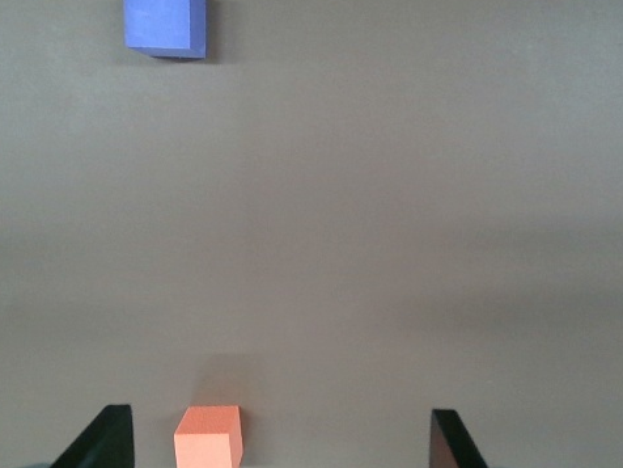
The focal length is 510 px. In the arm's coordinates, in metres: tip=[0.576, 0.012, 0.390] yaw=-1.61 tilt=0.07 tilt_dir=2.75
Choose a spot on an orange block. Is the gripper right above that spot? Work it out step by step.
Orange block: pixel (207, 435)
Where the gripper would land: (314, 225)
Offset right in the image ~ -0.117 m
Offset up in the image ~ -0.219 m
Image right, in the arm's axes = (cos(yaw), sin(yaw)) = (cos(-1.61), sin(-1.61)) = (-0.039, -0.999)
Image up, in the arm's axes = (-sin(yaw), cos(yaw)) = (0.999, -0.039)
Move = offset right * image right + offset up * image up = -0.117 * (-0.039, -0.999) + (-0.219) * (0.999, -0.039) = (-0.214, 0.125) m
Goal = tip + move = (0.576, 0.012) + (-0.214, 0.125) = (0.362, 0.137) m
Length of the move = sqrt((-0.214)**2 + 0.125**2) = 0.248 m
Lined up (within 0.02 m)? 0.248 >= 0.02, so no
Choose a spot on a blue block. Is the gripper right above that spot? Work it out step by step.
Blue block: pixel (164, 5)
Where the gripper would land: (314, 225)
Offset right in the image ~ -0.131 m
Offset up in the image ~ 0.211 m
Image right, in the arm's axes = (cos(yaw), sin(yaw)) = (cos(-1.61), sin(-1.61)) = (-0.039, -0.999)
Image up, in the arm's axes = (-sin(yaw), cos(yaw)) = (0.999, -0.039)
Move = offset right * image right + offset up * image up = -0.131 * (-0.039, -0.999) + 0.211 * (0.999, -0.039) = (0.216, 0.123) m
Goal = tip + move = (0.576, 0.012) + (0.216, 0.123) = (0.792, 0.135) m
Length of the move = sqrt(0.216**2 + 0.123**2) = 0.249 m
Lined up (within 0.02 m)? 0.249 >= 0.02, so no
